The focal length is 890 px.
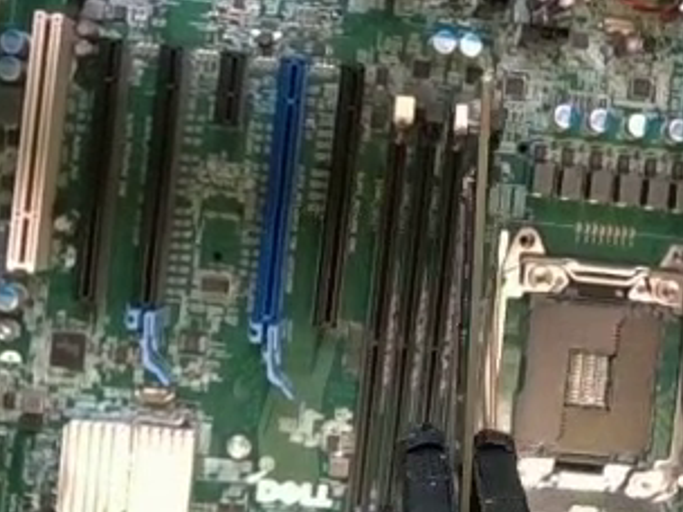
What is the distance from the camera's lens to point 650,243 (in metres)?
0.311

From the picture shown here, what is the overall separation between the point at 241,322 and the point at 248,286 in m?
0.013

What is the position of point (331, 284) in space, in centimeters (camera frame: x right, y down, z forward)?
(-0.3, 0.9, 30.4)

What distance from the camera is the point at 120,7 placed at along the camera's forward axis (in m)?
0.303

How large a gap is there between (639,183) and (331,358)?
0.408 ft

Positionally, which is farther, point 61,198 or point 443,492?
point 61,198

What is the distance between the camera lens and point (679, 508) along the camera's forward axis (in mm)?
314

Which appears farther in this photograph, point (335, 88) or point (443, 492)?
point (335, 88)

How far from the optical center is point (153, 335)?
297 mm

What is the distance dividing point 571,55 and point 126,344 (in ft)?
0.610

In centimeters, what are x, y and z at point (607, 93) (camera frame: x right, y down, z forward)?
(9.5, -5.8, 30.9)

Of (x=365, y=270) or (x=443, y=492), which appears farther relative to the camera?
(x=365, y=270)

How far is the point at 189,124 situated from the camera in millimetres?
306

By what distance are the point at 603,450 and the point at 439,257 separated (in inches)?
3.57

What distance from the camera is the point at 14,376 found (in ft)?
1.018

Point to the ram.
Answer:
(477, 252)

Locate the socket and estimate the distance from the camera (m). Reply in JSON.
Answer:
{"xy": [589, 367], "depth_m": 0.311}

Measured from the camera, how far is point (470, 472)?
0.144m

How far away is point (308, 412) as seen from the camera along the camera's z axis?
1.024 ft
